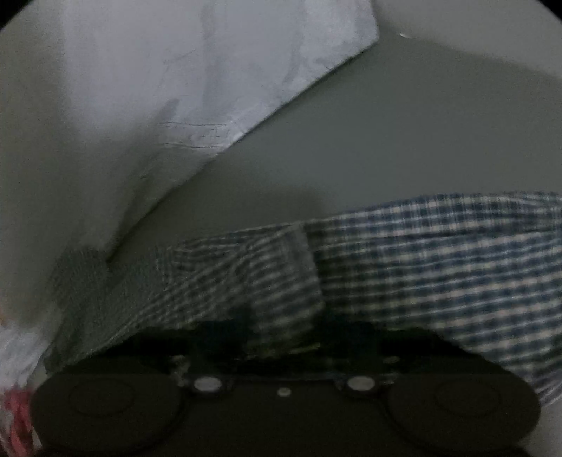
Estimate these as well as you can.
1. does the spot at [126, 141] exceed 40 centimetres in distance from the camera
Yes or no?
no
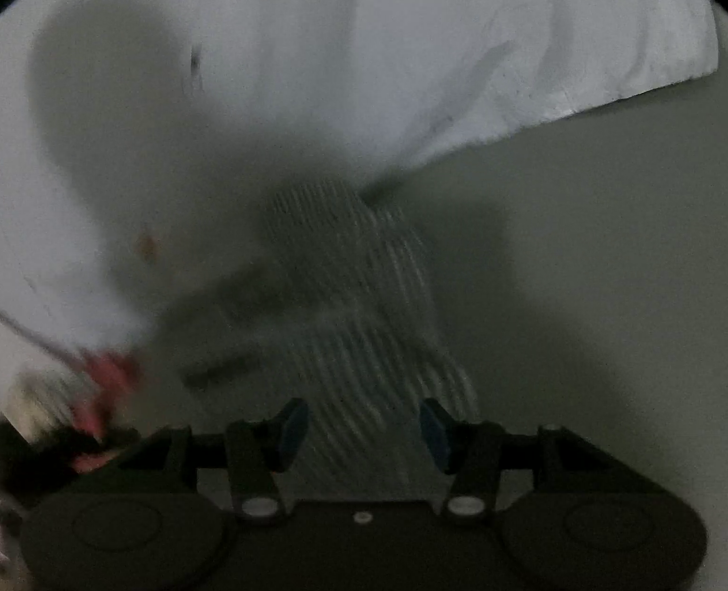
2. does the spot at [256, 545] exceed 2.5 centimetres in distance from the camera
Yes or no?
yes
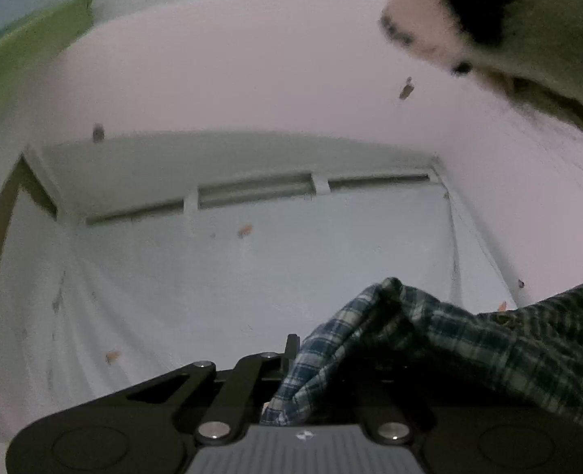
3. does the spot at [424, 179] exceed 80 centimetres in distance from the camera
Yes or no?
yes
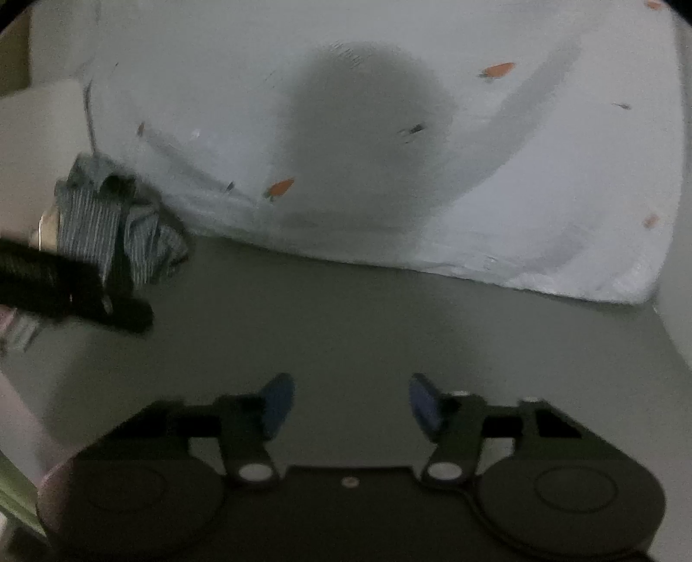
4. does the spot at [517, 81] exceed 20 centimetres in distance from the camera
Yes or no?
yes
